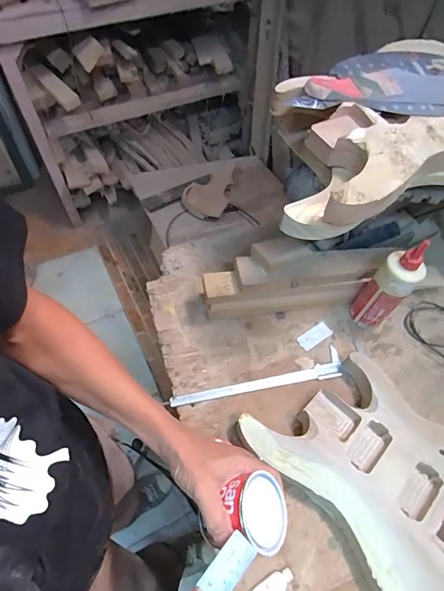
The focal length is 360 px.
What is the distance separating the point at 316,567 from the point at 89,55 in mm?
1449

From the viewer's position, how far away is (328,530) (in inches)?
22.44

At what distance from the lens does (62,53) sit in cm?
117.9

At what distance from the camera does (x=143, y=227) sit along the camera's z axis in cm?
180.6

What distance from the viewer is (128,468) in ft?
2.502

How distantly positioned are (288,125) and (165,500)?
111.6cm

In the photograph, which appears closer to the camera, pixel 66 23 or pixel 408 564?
pixel 408 564

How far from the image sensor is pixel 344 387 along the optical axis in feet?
2.271

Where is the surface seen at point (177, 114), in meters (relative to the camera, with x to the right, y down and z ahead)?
(-0.201, -0.819, 1.619)

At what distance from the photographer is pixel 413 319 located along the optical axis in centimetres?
78.1

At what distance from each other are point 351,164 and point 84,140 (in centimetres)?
124.8

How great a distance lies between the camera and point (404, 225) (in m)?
0.748

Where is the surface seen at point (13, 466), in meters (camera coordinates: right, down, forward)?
(-0.178, 0.146, 0.308)

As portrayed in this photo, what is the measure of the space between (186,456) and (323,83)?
566mm

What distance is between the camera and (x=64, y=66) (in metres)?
1.209

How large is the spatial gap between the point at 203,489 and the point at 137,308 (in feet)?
4.079

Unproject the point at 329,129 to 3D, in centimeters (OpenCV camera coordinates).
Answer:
(15.5, -24.2, 52.8)

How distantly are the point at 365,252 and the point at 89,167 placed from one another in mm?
1192

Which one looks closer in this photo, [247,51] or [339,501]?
[339,501]

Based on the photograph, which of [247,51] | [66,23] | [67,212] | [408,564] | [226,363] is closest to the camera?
[408,564]

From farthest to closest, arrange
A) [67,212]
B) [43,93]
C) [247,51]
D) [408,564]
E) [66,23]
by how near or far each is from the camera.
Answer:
[67,212], [247,51], [43,93], [66,23], [408,564]

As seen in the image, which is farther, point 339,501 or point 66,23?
point 66,23

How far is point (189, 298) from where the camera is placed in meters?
0.776
